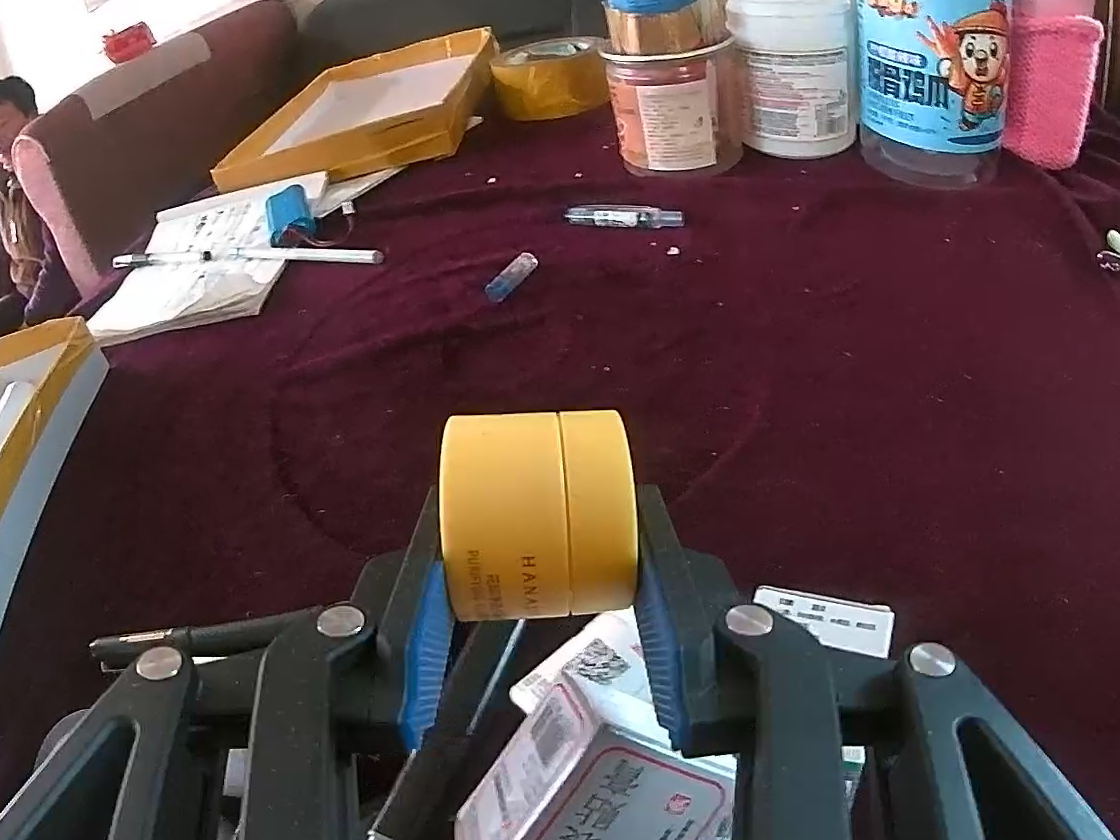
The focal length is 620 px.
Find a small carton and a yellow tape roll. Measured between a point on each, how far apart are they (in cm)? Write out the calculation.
Small carton: at (589, 810), depth ~ 8.0 cm
Yellow tape roll: at (539, 510), depth ~ 9.6 cm
Gap in the image plane ~ 5.2 cm
Depth gap = 9.6 - 8.0 = 1.6 cm
Distance = sqrt(gap in the image plane**2 + depth gap**2) = sqrt(5.2**2 + 1.6**2) = 5.4 cm
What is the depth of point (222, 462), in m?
0.255
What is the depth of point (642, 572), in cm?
9.5
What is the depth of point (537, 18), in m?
1.345
